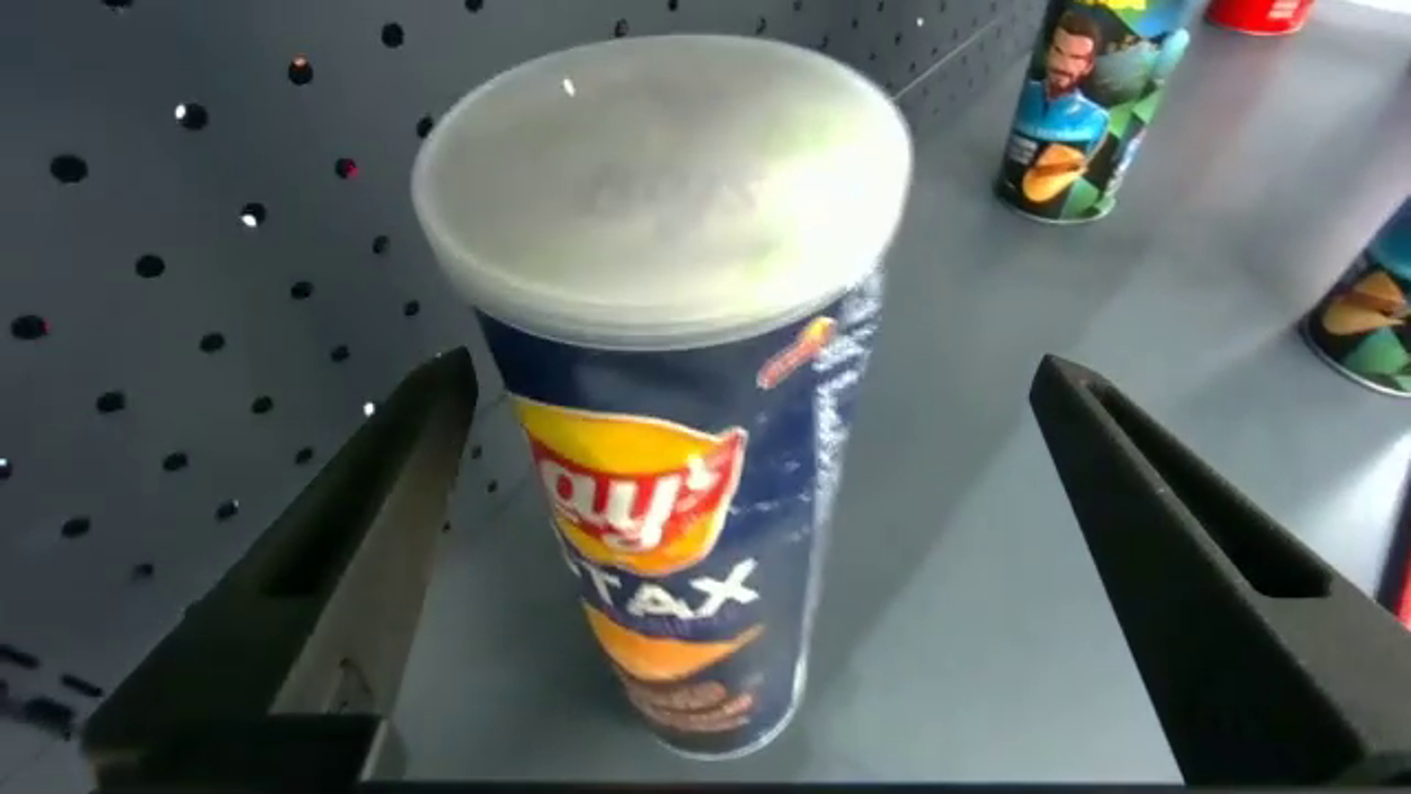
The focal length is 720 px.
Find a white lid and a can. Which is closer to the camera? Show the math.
White lid: at (664, 177), depth ≈ 9.8 cm
Can: at (1110, 47), depth ≈ 33.0 cm
Depths: 9.8 < 33.0
Closer to the camera: white lid
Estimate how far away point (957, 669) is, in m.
0.258
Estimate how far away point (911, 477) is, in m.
0.312
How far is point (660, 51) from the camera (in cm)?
11.6
